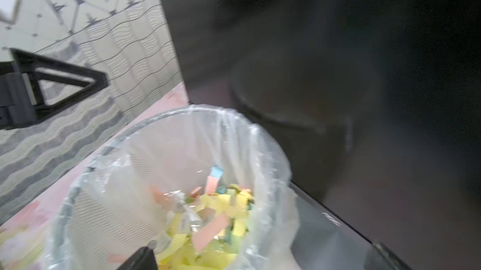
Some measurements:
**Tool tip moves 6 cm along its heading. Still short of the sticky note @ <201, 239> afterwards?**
yes

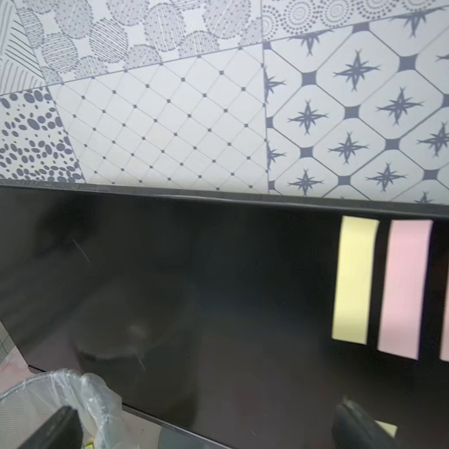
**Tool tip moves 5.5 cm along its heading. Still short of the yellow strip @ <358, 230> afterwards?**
yes

